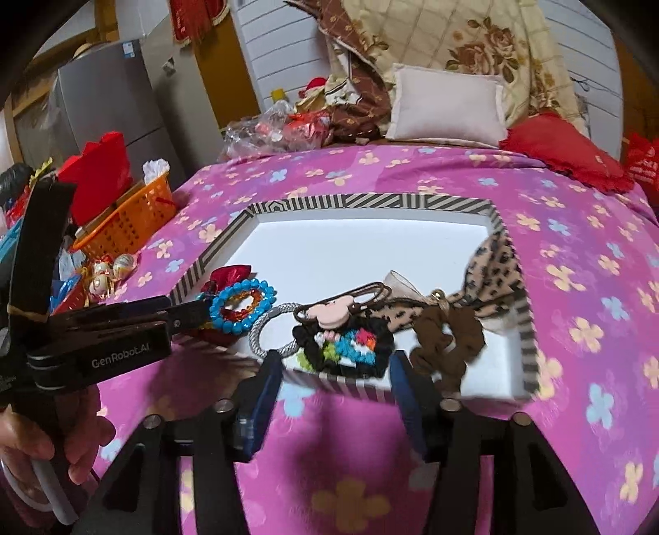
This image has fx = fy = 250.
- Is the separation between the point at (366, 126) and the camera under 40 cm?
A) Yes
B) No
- B) No
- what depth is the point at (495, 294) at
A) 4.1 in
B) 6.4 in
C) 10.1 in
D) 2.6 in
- B) 6.4 in
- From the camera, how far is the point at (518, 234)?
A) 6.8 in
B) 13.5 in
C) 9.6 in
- C) 9.6 in
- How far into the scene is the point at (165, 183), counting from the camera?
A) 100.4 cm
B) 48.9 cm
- B) 48.9 cm
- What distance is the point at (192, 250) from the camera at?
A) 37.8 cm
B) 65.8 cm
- A) 37.8 cm
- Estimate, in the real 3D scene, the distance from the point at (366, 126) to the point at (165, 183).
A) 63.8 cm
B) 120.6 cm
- A) 63.8 cm
